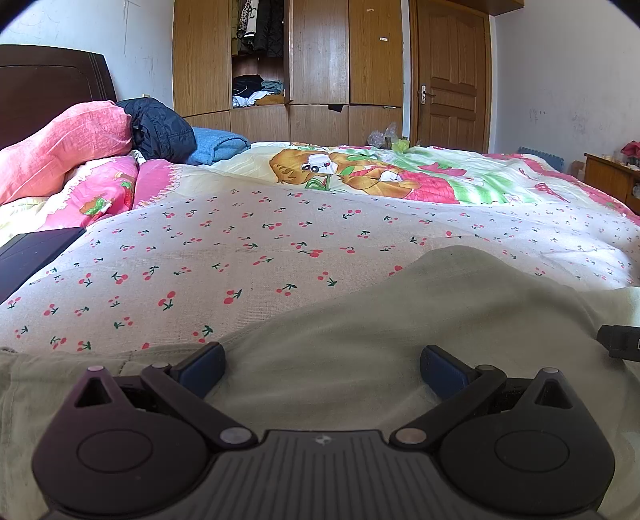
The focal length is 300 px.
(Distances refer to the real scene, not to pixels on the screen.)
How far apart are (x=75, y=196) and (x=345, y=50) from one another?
1989 mm

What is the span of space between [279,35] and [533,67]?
2.197 m

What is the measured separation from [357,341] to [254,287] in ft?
0.261

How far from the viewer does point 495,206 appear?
16.32 inches

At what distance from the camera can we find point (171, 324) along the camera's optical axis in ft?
0.514

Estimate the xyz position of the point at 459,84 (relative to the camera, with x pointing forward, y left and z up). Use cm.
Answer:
(225.2, -134.5, 187.8)

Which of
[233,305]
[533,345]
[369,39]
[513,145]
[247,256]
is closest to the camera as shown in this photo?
[533,345]

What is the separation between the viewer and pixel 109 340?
0.144 meters

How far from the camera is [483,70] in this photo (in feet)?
7.119

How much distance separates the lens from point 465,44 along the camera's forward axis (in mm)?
2027

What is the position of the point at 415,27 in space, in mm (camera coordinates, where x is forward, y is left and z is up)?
(1949, -874, 2317)

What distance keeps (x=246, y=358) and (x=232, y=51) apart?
7.603 ft

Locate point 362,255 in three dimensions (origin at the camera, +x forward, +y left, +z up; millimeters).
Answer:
(224, -30, 16)

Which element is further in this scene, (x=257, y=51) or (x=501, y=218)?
(x=257, y=51)

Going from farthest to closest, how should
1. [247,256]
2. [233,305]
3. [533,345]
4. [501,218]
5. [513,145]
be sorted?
[513,145] → [501,218] → [247,256] → [233,305] → [533,345]

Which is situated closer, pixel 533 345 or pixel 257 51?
pixel 533 345

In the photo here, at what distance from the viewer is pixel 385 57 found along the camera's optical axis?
169.9 cm

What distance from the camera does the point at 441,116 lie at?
2.411 m

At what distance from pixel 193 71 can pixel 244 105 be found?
0.493 metres

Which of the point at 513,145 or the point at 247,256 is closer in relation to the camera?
the point at 247,256

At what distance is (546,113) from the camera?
170.8 cm

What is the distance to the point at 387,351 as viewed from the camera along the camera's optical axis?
0.133 m

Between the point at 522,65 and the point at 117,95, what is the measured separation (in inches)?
124.92
